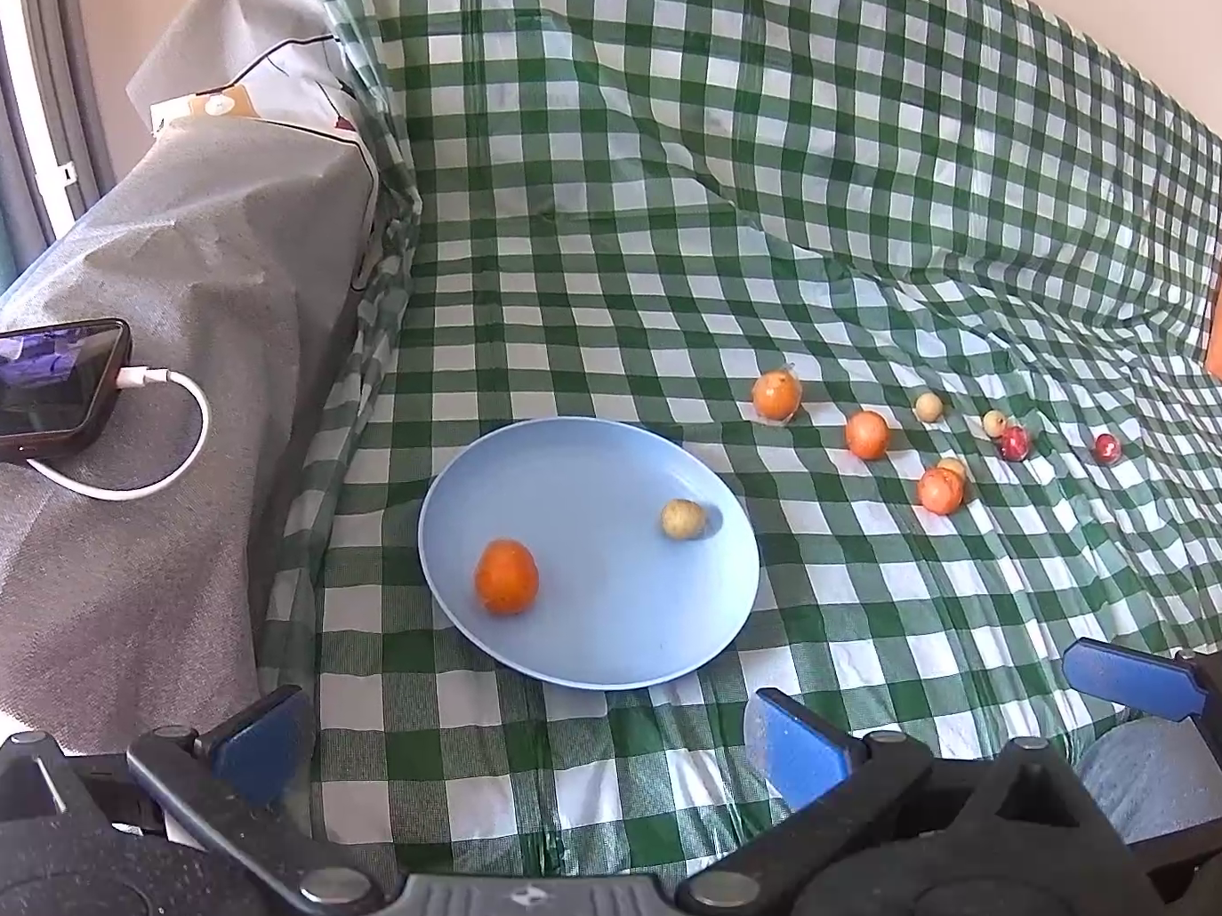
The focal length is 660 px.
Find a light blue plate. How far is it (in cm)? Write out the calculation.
Pixel: (606, 641)
Endpoints: (419, 553), (759, 553)
Apparent size = 759 - 419 = 340 px
Actual size ~ 19.3 cm
Distance = focal length * actual size / apparent size = 660 * 19.3 / 340 = 37.5 cm
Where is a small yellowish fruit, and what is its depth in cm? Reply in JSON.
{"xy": [683, 518], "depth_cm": 38.4}
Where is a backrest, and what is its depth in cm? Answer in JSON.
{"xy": [731, 118], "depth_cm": 56.9}
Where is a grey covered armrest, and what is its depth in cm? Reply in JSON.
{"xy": [136, 472], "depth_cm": 22.7}
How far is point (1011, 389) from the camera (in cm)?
53.6
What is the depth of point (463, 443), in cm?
44.0
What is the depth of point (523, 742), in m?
0.312
